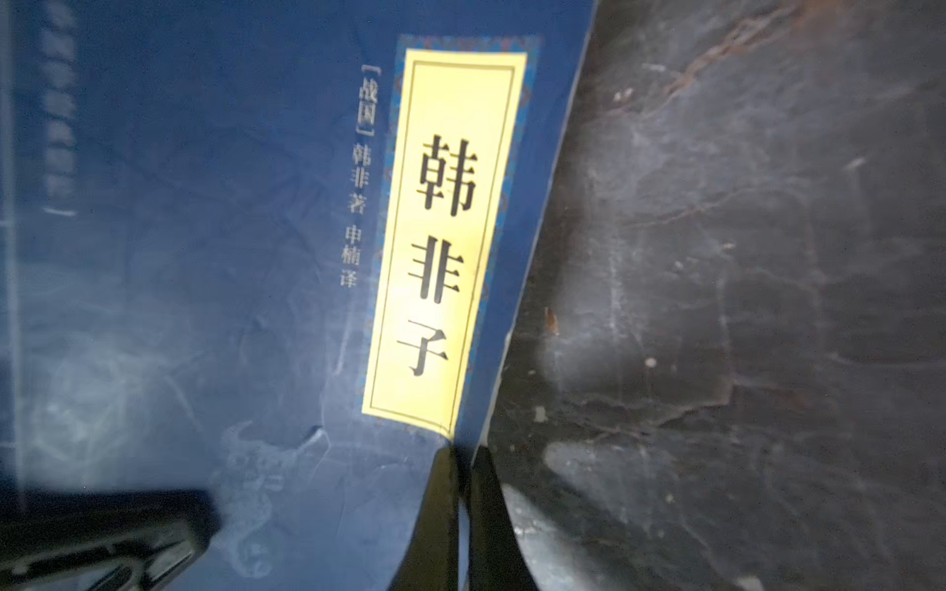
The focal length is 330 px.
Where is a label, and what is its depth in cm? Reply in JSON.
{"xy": [440, 230], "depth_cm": 8.5}
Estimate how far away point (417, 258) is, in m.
0.09
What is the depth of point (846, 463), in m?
0.06
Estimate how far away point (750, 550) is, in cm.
7.1
